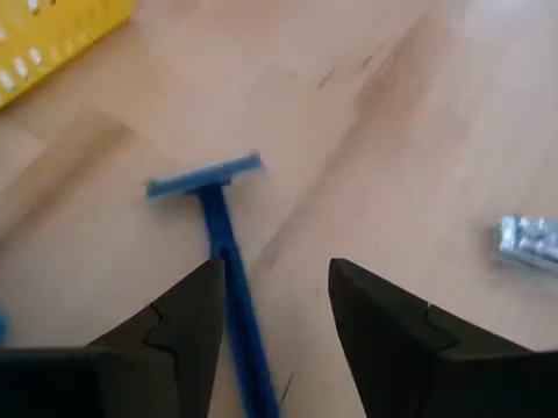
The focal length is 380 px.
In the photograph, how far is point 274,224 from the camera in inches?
5.71

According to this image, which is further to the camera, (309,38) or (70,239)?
(309,38)

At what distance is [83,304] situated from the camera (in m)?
0.122

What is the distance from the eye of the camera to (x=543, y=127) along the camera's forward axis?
0.186 m

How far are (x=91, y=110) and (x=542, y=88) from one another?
21.2 centimetres

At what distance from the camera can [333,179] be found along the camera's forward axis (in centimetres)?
15.7

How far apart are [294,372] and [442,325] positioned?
7.2cm

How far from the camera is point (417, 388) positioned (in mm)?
64

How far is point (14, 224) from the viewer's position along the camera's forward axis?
12.8cm

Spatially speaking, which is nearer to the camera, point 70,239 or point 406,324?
point 406,324

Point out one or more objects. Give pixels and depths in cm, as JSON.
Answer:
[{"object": "blue razor", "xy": [217, 221], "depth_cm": 13.7}]

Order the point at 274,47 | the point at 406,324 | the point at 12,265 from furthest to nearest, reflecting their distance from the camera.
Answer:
1. the point at 274,47
2. the point at 12,265
3. the point at 406,324

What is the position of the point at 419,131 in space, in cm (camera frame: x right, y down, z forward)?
(6.2, -3.4, 17.3)

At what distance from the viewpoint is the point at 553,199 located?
171mm

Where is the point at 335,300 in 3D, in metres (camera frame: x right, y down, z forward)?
(0.015, 0.024, 0.101)

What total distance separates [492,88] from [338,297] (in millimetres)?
150

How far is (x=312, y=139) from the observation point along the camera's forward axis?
16.2 cm

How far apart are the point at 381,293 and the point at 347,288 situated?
11mm
